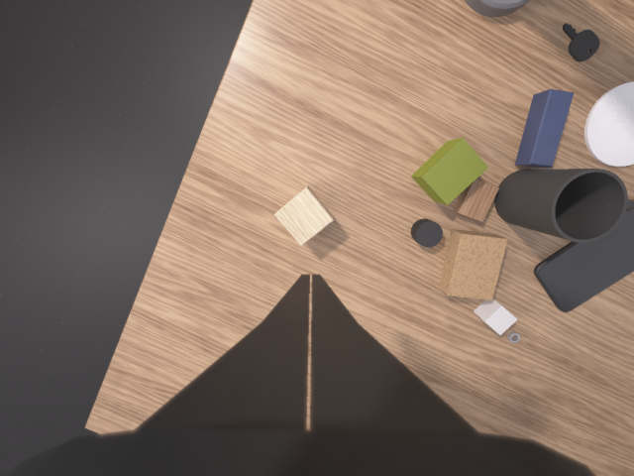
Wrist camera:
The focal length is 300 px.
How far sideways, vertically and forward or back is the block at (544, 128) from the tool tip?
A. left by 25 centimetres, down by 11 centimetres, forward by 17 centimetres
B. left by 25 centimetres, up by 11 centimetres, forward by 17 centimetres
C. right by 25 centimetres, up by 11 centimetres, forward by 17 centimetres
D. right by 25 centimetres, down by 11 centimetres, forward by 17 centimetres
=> C
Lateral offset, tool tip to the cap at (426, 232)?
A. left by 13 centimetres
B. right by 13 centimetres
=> B
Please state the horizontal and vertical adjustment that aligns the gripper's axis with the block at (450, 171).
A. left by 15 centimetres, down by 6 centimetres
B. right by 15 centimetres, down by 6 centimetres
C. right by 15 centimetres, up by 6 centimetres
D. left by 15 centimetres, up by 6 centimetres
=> C
